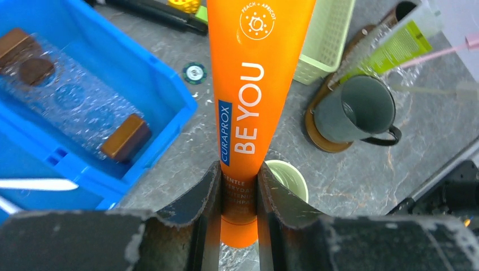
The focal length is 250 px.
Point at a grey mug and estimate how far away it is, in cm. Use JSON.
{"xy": [355, 112], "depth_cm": 42.2}
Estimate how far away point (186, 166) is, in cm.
37.9
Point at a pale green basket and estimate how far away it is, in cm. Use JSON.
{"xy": [325, 40], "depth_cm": 46.7}
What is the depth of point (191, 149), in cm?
38.5
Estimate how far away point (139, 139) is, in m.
0.32
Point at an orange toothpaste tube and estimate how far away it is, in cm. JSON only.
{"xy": [258, 28], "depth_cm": 9.2}
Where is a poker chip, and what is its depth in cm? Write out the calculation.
Pixel: (195, 73)
Opposite edges: (183, 73), (207, 73)
Size in the image = 207 - 183 = 24 px
True size ≈ 3.9 cm
Distance from the camera = focal length * true size / size in the image = 250 * 3.9 / 24 = 40.6 cm
